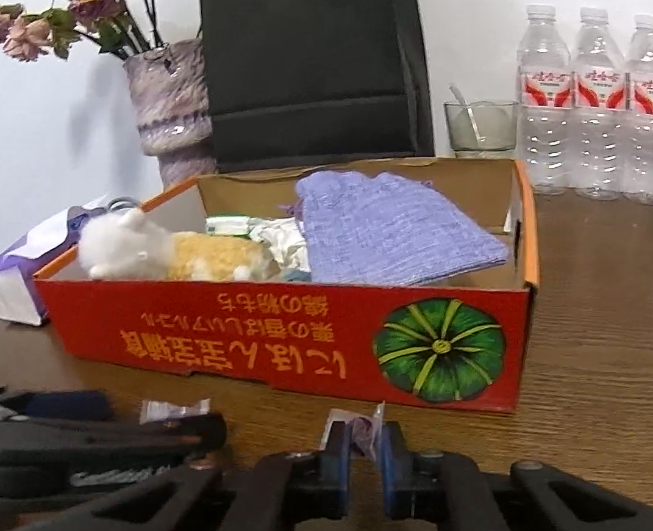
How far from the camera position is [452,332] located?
0.186 meters

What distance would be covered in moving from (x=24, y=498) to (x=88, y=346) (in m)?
0.205

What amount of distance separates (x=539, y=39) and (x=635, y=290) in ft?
1.019

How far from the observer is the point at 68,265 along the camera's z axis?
322mm

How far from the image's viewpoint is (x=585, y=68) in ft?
1.331

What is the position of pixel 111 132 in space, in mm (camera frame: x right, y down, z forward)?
(-414, -266, 780)

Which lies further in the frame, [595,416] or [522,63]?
[522,63]

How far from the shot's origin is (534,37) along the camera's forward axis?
427mm

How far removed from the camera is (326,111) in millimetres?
490

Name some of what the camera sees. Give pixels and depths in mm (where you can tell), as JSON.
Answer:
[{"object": "glass", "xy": [479, 130]}, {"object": "black bag", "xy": [308, 50], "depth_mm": 470}]

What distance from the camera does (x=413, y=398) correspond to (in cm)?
21.3

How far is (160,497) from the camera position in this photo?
0.074 metres

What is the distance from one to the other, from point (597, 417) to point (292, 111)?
17.44 inches

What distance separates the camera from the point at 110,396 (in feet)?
0.875

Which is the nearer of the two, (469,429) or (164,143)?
(469,429)

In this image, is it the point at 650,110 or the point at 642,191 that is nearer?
the point at 650,110

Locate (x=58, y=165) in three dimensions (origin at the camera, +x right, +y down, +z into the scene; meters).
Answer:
(-0.608, -0.244, 0.885)

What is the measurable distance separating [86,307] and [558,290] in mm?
328
